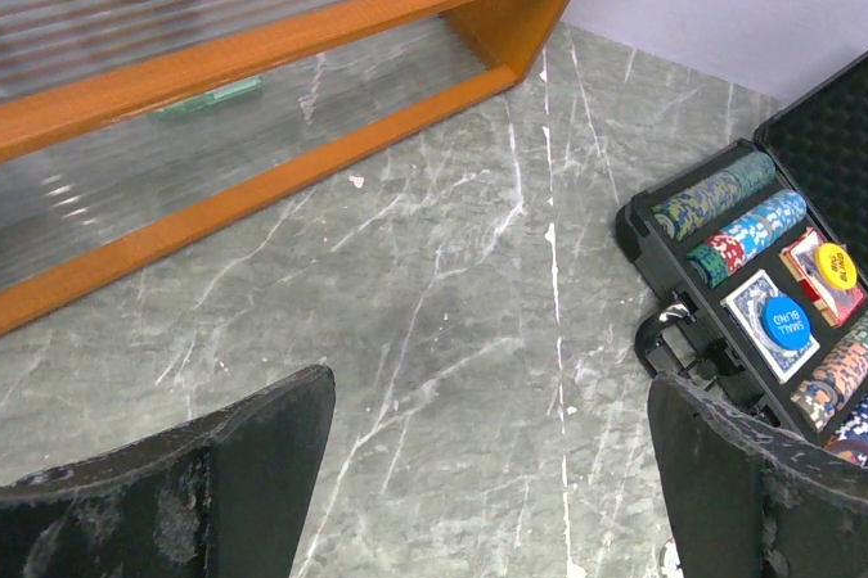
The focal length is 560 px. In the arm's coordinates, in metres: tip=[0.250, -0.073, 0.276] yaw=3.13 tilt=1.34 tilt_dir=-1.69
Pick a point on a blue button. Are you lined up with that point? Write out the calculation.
Blue button: at (786, 324)
Where the gripper would land if it went straight down: (344, 487)
Offset right in the picture ≈ 0.347 m
Offset up in the picture ≈ 0.148 m
Picture right, in the arm's axes = (cos(yaw), sin(yaw)) = (cos(3.13), sin(3.13)) = (-1.000, 0.012)
Picture up, in the arm's axes = (-sin(yaw), cos(yaw)) = (-0.012, -1.000)
Move = offset right × picture right + offset up × picture up = 0.347 × (-1.000, 0.012) + 0.148 × (-0.012, -1.000) = (-0.349, -0.144) m
Goal = tip + move = (0.250, -0.073) + (-0.349, -0.144) = (-0.099, -0.217) m
Distance to move = √((-0.349)² + (-0.144)²) = 0.378 m
Lined up (within 0.02 m)? 0.378 ≥ 0.02, so no
